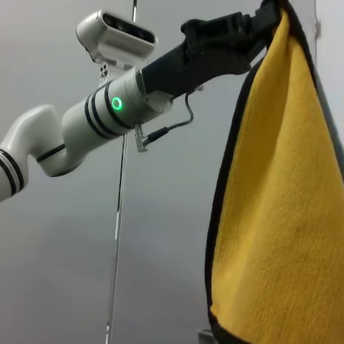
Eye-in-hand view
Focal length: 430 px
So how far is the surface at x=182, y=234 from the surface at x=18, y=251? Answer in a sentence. My estimate is 0.271 m.
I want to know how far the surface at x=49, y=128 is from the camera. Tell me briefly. About 0.515 m.
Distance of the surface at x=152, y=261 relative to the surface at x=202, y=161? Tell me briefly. About 0.206 m apart.
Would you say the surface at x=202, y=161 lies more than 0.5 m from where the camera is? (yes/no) yes
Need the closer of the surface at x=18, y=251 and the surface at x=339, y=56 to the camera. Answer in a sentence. The surface at x=18, y=251 sits closer.
